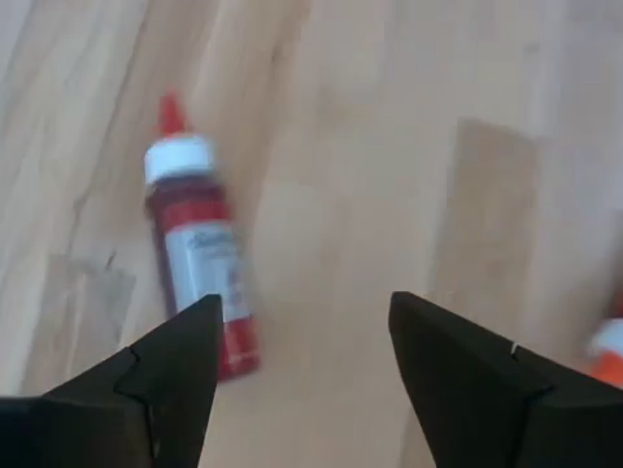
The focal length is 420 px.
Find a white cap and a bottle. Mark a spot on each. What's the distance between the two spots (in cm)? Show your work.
White cap: pixel (179, 156), depth ≈ 16.8 cm
Bottle: pixel (199, 261), depth ≈ 15.7 cm
Offset in the image plane ≈ 4.2 cm
Depth offset = 16.8 - 15.7 = 1.1 cm
Straight-line distance = √(offset in the image plane² + depth offset²) = √(4.2² + 1.1²) = 4.3 cm
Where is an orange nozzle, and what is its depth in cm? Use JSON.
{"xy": [614, 371], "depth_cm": 17.6}
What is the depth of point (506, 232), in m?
0.21
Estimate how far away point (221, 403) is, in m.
0.18
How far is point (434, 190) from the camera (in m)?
0.21
